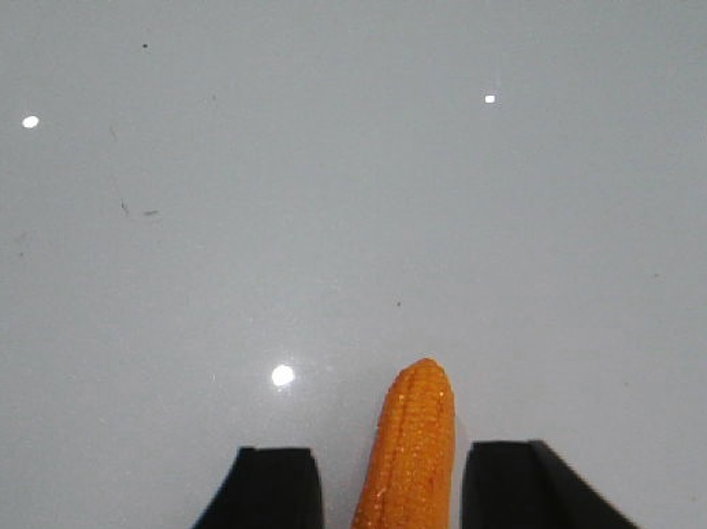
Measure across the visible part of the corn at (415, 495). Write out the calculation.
Real size ≈ 3.9 cm
Endpoints: (365, 482), (448, 505)
Size in pixels = √((448 - 365)² + (505 - 482)²) = 86 px
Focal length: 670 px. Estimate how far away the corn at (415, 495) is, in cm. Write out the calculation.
Depth = focal length · real size / size in pixels = 670 · 3.9 / 86 = 30.4 cm
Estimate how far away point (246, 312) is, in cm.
43.1
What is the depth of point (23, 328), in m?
0.43
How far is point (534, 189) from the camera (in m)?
0.47
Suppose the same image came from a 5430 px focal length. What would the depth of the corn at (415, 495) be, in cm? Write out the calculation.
Depth = focal length · real size / size in pixels = 5430 · 3.9 / 86 = 246.2 cm
